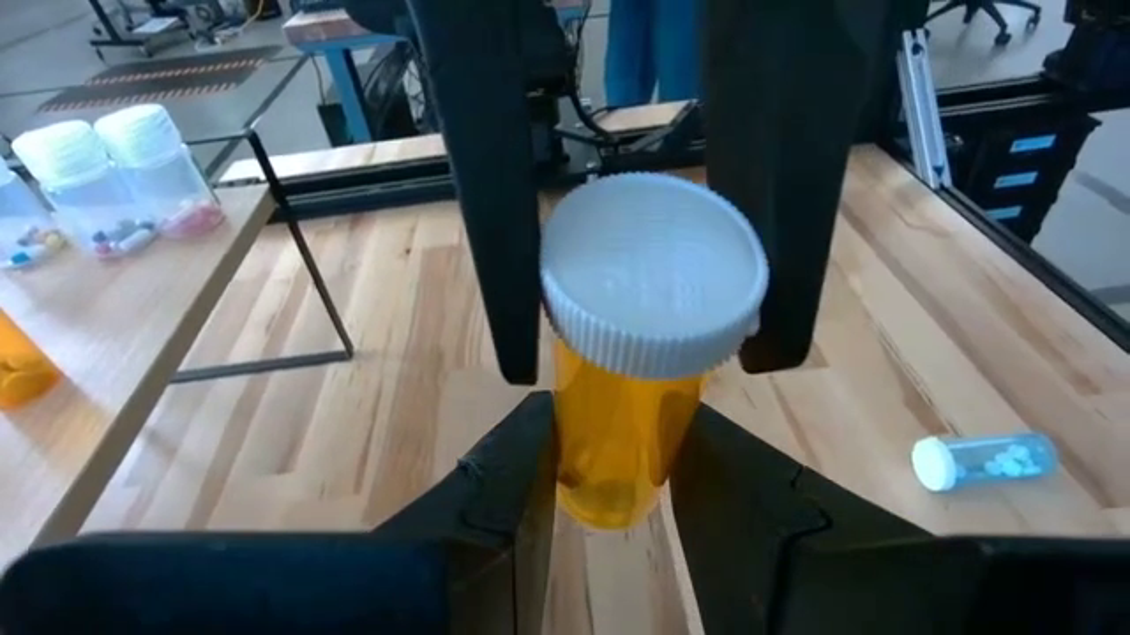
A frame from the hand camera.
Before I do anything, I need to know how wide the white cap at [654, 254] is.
I'd estimate 0.03 m.
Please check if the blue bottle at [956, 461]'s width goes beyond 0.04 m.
no
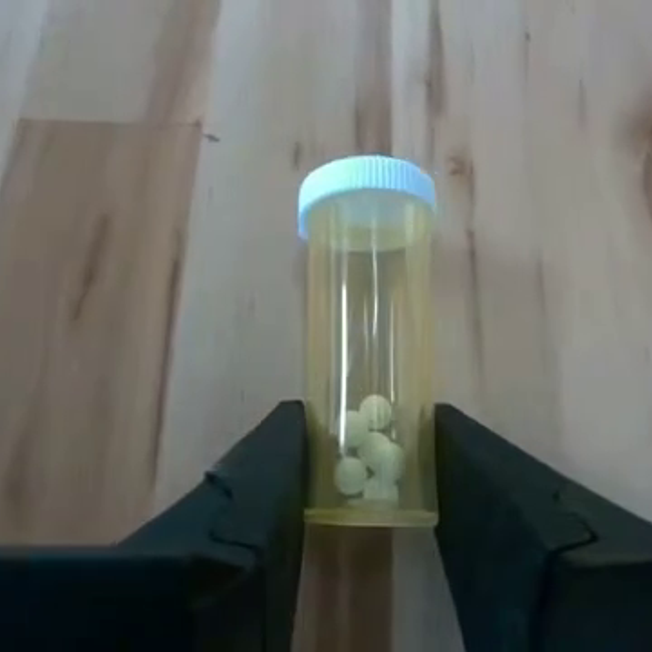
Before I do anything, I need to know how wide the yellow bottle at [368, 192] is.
I'd estimate 0.02 m.
